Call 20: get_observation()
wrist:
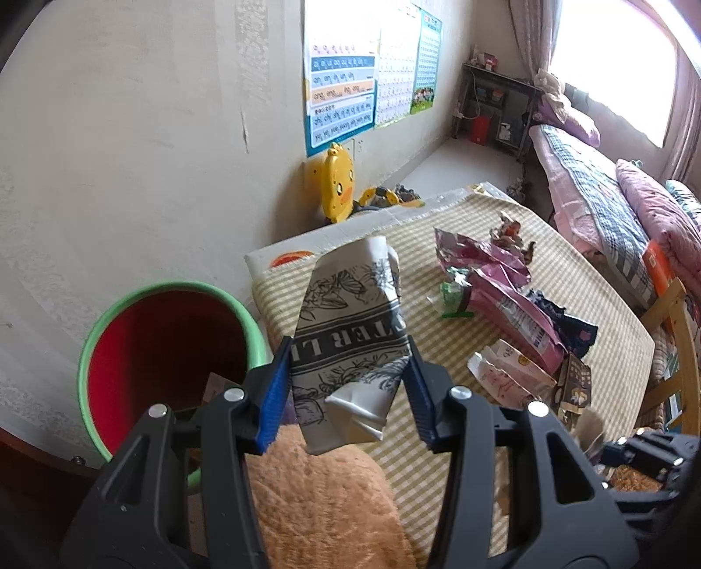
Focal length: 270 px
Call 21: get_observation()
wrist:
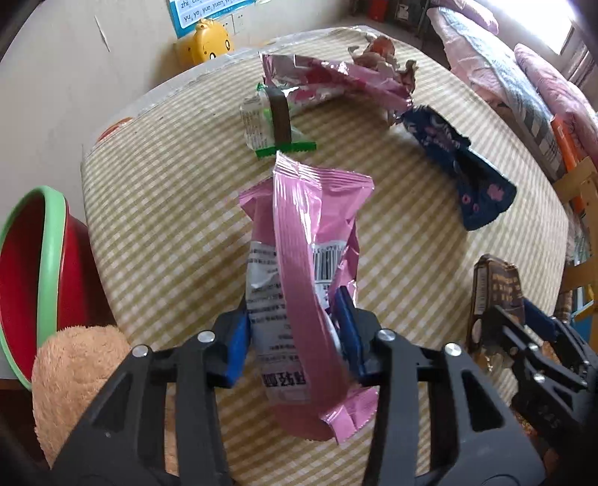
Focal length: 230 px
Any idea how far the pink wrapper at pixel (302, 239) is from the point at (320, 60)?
They're about 18.6 cm apart.
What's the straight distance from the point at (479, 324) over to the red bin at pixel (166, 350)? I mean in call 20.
They're about 42.1 cm apart.
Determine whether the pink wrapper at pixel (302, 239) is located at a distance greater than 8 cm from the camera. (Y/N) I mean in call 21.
Y
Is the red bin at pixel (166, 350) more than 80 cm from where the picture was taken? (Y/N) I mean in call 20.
N
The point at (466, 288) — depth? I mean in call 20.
About 26.9 cm from the camera.
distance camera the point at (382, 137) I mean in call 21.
The camera is 18.4 cm from the point at (382, 137).
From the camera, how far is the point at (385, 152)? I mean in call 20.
110.8 cm, roughly.
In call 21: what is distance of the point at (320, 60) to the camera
17.4 cm from the camera.
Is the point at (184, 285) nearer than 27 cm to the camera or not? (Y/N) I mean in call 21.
Y
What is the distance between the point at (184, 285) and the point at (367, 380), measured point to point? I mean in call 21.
Somewhere around 12.1 cm.
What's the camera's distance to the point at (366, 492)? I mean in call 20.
Roughly 12.9 cm.
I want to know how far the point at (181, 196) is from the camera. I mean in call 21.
I'd say 15.7 cm.
